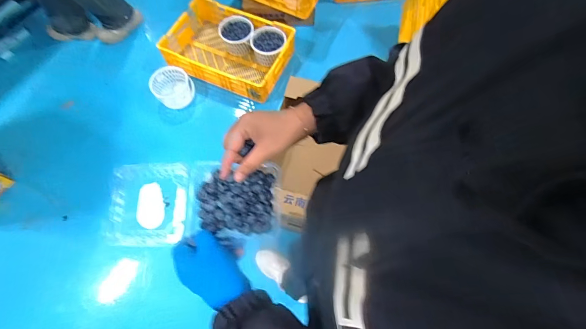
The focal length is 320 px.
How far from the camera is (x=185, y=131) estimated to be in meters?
1.794

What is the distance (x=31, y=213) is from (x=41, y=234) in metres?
0.137

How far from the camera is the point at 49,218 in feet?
5.689

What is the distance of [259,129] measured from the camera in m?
0.399

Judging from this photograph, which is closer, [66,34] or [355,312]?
[355,312]

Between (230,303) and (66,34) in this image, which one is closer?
(230,303)

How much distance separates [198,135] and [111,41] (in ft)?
2.782

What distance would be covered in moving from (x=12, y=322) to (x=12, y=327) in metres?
0.022

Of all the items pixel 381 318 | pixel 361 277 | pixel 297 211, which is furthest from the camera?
pixel 297 211

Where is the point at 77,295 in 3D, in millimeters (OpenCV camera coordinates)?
(-1068, 648, 1570)

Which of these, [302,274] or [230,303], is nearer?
[230,303]

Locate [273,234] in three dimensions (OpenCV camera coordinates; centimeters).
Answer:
(-2.6, 9.4, 42.5)

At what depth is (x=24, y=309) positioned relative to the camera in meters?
1.545

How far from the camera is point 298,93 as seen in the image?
1.385 meters

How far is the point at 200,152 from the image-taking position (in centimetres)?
185.7

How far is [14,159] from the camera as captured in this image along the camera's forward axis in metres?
1.643

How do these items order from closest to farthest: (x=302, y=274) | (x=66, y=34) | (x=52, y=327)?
(x=302, y=274), (x=52, y=327), (x=66, y=34)

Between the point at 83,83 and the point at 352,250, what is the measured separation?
6.801 ft

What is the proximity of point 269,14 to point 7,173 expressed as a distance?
160.8cm

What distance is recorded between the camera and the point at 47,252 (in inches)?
64.26

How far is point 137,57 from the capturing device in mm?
1902

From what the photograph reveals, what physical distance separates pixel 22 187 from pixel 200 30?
1315 mm

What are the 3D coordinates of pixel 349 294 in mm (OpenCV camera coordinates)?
(38, 87, 213)
